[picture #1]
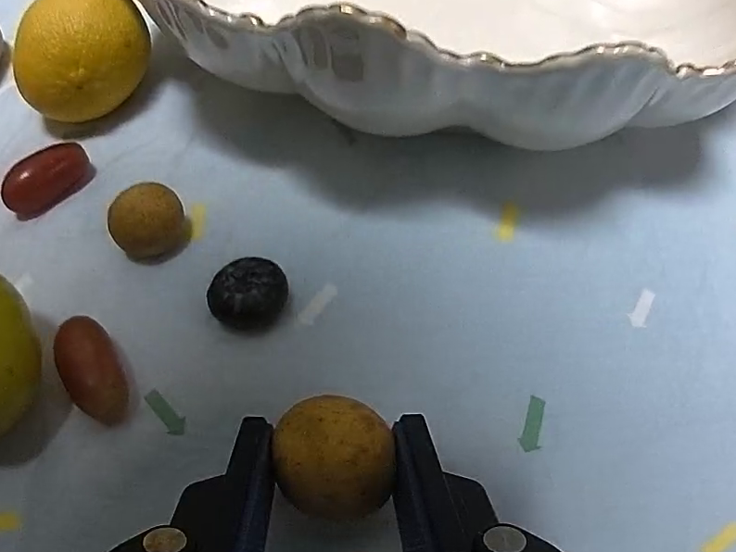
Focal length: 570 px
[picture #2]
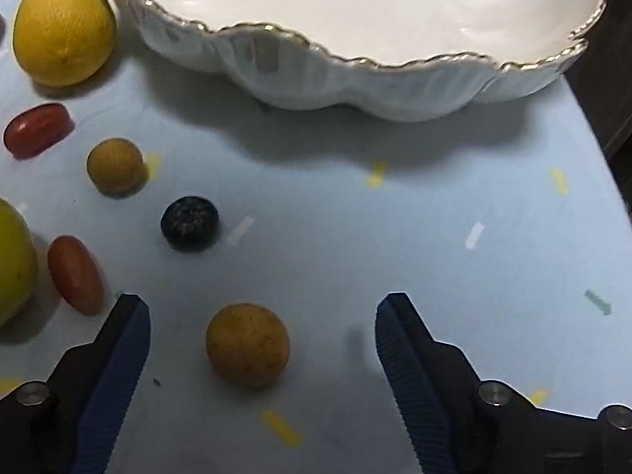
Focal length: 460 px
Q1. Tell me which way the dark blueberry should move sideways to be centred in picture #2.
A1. Right.

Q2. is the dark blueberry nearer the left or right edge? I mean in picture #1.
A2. Left.

